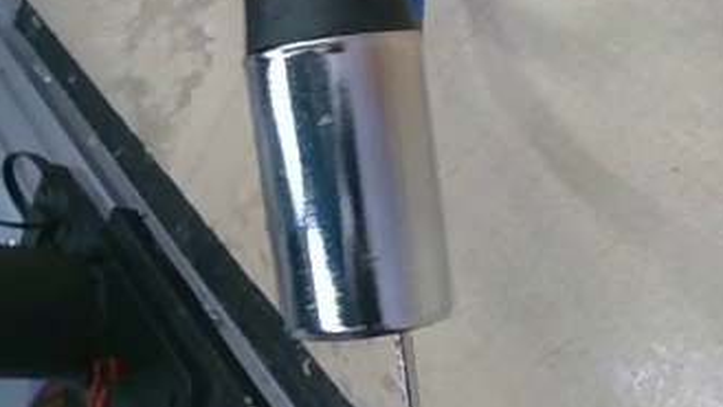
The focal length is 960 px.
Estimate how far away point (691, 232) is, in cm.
25.0
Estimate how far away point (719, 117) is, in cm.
24.5
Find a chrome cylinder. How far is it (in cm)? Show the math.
Position in the image: (337, 86)
Edge pixels: (331, 37), (368, 334)
Size in pixels = √((368 - 331)² + (334 - 37)²) = 299 px
Real size ≈ 3.8 cm
Depth = focal length · real size / size in pixels = 960 · 3.8 / 299 = 12.2 cm
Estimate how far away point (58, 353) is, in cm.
43.3
